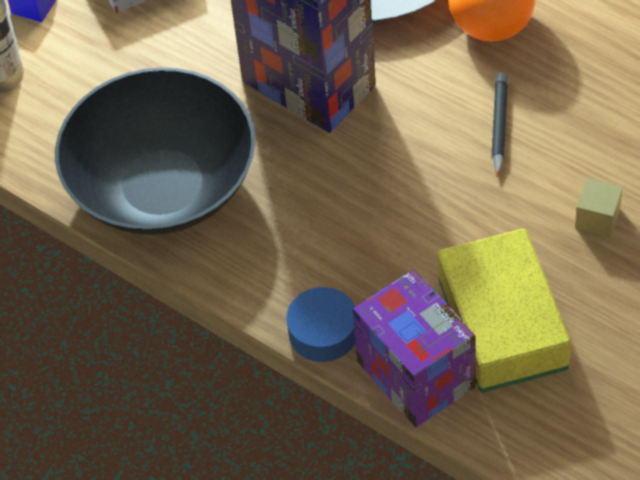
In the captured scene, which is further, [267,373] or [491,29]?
[267,373]

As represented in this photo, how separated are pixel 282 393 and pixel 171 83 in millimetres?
790

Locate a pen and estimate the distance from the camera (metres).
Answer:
(499, 120), 1.763 metres

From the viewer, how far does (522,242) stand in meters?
1.657

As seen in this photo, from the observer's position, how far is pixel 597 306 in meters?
1.668

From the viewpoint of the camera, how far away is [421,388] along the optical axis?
157.4 centimetres

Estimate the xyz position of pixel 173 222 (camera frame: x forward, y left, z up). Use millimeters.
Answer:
(1671, 115, 14)

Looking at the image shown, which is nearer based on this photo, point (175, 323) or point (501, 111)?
point (501, 111)

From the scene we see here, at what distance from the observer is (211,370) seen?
2513 mm

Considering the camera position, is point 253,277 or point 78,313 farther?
point 78,313

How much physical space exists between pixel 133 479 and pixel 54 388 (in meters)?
0.159

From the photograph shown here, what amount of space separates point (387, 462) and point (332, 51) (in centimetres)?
83.3

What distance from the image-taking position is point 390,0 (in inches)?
72.73

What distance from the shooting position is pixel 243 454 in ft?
8.026

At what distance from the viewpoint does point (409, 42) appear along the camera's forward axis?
183.0cm

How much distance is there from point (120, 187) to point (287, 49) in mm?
180

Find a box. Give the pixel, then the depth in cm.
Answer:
(415, 348), 156.6 cm

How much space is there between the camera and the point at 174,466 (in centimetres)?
244.3

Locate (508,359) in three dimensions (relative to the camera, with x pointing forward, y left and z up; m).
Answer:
(1.599, -0.141, -0.090)
